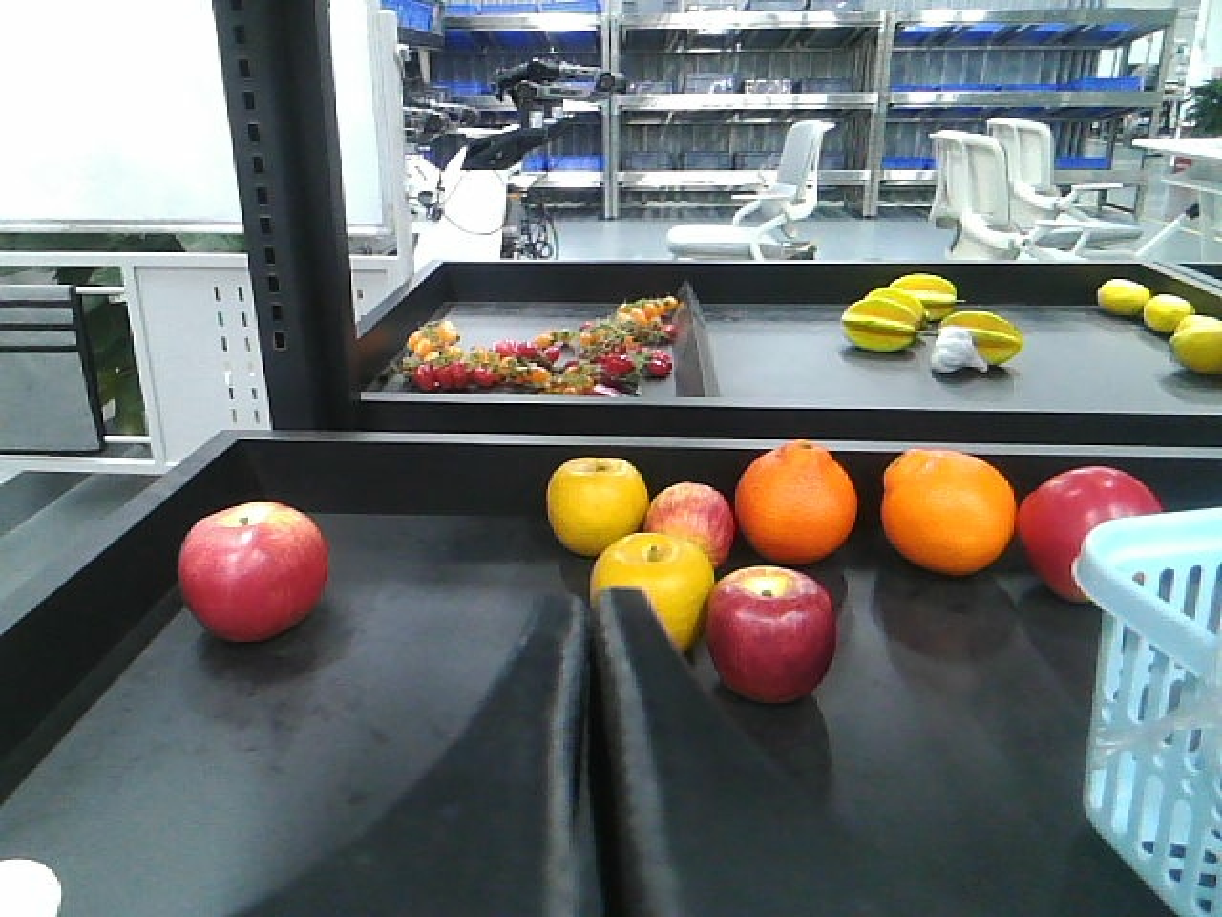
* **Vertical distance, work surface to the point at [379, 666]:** 0.0 centimetres
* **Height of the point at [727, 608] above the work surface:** 5.6 centimetres
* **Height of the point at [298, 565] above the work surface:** 5.6 centimetres
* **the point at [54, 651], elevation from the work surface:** 2.9 centimetres
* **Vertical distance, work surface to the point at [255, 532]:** 8.0 centimetres
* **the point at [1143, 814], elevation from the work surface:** 4.3 centimetres
